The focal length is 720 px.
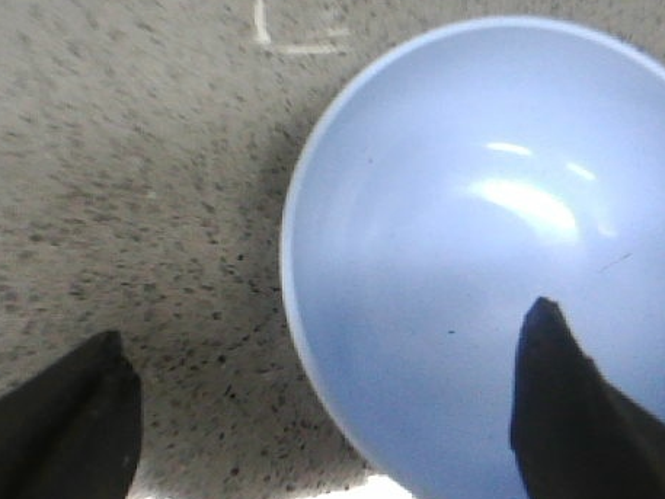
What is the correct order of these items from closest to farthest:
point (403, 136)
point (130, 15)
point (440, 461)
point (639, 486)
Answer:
point (639, 486), point (440, 461), point (403, 136), point (130, 15)

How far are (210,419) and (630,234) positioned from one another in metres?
0.143

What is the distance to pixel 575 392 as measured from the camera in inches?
3.89

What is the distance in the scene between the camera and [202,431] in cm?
21.9

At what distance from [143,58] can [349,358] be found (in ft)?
0.391

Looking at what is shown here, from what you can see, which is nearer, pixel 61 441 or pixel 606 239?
pixel 61 441

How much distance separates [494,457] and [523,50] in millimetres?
116

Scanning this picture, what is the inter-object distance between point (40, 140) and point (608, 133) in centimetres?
17.6

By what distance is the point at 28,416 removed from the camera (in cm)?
8.3

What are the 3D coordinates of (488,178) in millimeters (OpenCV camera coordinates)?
(51, -23, 232)

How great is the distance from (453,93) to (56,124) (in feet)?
0.409

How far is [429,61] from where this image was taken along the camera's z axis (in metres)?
0.196

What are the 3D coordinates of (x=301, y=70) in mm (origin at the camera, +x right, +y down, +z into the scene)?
(-10, -61, 243)

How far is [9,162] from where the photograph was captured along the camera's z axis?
8.86 inches

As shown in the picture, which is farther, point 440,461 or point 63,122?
point 63,122

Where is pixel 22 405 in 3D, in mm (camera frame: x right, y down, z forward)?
(-36, 18, 86)

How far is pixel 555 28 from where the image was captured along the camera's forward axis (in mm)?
197

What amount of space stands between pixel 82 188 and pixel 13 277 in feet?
0.110

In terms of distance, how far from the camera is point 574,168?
0.229 meters

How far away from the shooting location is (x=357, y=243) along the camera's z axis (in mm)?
220

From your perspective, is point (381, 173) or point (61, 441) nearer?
point (61, 441)

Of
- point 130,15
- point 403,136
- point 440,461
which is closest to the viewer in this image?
point 440,461

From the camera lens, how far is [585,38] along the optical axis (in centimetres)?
19.8
